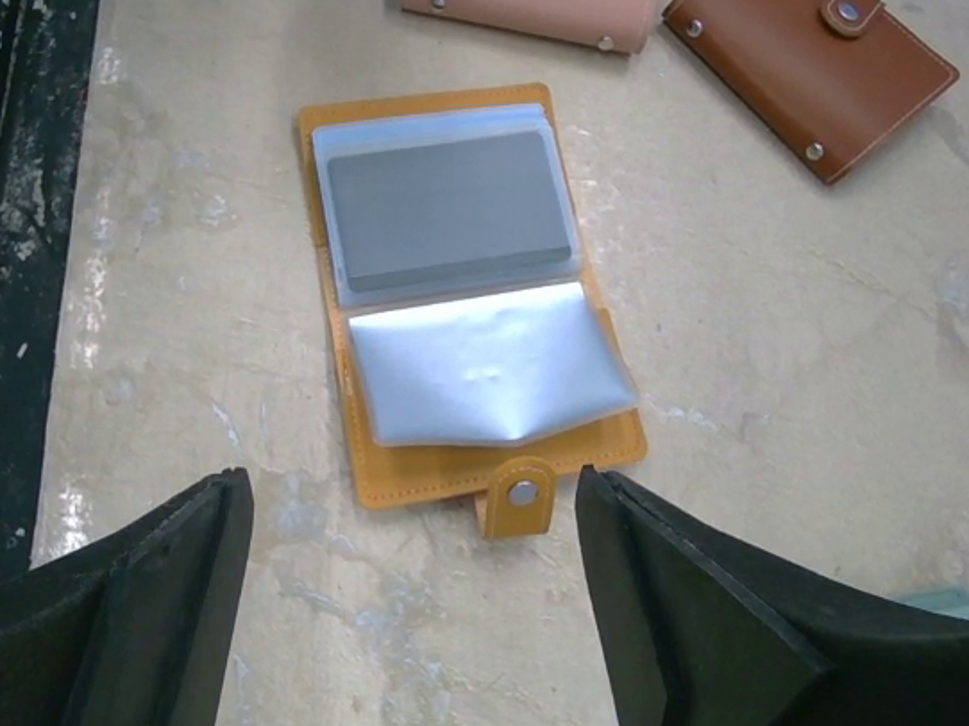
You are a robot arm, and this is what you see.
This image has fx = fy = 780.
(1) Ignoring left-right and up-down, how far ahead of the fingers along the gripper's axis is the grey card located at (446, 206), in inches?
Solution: I'd say 6.4 in.
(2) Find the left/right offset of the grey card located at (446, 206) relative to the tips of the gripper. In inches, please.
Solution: Just about 0.5 in right.
